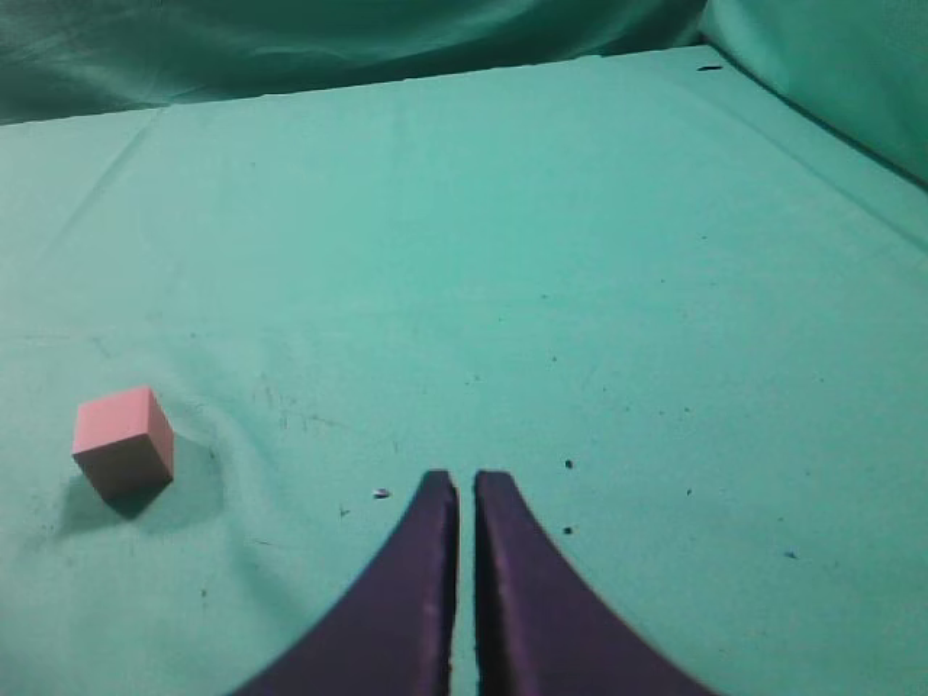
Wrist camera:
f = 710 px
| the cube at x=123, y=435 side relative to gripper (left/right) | left |
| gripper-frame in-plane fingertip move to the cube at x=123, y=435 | 132 mm to the left / 87 mm down |
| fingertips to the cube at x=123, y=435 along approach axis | 147 mm |
